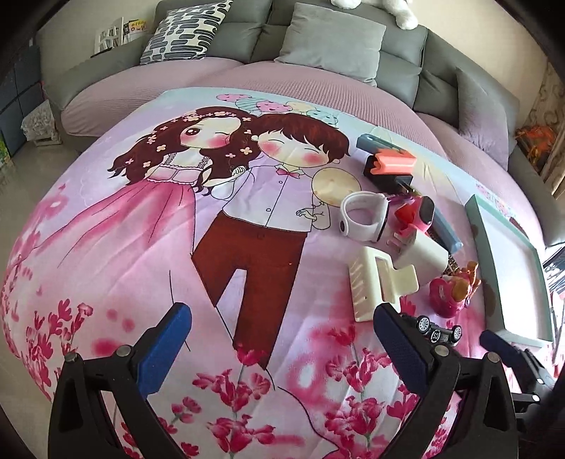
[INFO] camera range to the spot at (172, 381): 10.5 centimeters
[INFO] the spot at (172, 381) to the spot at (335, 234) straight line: 17.7 centimeters
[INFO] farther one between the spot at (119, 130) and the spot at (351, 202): the spot at (119, 130)
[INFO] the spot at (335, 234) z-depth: 19.5 centimeters
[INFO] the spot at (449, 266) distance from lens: 18.4 centimeters
